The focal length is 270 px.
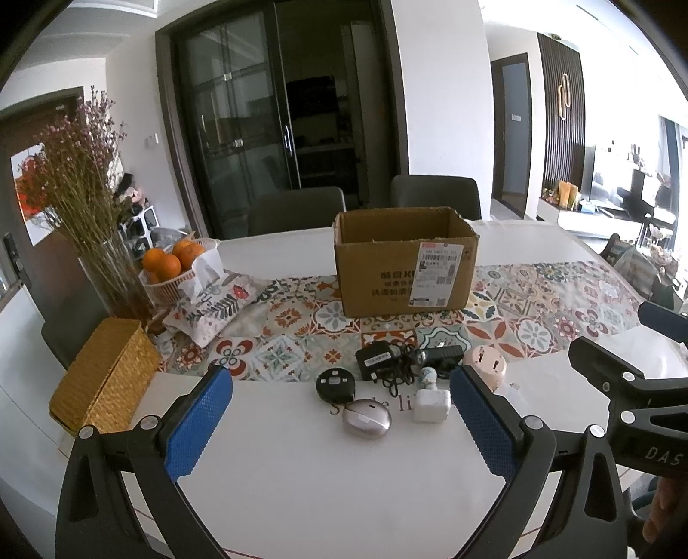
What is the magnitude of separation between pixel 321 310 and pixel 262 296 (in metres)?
0.15

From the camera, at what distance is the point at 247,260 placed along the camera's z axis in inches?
28.96

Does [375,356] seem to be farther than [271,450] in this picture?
Yes

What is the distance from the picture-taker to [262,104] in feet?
4.37

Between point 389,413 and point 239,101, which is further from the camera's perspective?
point 239,101

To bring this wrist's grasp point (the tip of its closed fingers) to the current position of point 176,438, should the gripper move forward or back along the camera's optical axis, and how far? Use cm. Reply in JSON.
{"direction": "back", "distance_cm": 7.0}

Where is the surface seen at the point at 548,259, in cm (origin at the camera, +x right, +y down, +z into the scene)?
(58.9, -9.5, 57.8)

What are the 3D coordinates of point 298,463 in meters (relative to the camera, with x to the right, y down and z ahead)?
(-0.054, 0.215, 0.279)

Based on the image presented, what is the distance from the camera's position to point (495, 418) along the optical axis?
6.8 centimetres

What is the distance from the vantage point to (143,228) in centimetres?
150.8

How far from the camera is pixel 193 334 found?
0.43 meters

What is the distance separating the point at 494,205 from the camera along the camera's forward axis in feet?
9.98

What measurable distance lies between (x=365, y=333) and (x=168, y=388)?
377mm

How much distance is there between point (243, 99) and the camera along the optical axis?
1302mm

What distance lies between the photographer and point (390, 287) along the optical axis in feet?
1.42

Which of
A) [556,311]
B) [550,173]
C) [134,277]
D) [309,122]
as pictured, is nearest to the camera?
[556,311]

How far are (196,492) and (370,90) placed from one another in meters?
1.99

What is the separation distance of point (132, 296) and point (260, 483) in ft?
1.61

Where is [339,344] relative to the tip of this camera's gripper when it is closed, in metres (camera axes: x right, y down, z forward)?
(-0.002, 0.053, 0.310)

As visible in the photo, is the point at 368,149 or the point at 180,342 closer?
the point at 180,342

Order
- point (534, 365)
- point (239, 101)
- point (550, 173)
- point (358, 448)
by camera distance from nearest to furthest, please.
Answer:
point (358, 448)
point (534, 365)
point (239, 101)
point (550, 173)

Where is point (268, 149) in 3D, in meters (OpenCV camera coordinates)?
(-0.479, -0.945, 1.521)

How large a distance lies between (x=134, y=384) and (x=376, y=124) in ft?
6.02

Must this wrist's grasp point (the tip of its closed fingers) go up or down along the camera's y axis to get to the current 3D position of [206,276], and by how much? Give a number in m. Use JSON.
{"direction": "up", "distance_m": 0.068}

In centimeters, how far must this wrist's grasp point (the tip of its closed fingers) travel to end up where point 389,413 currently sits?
22.0

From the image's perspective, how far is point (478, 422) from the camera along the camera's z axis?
0.257 feet

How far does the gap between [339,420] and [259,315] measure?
11.25 inches
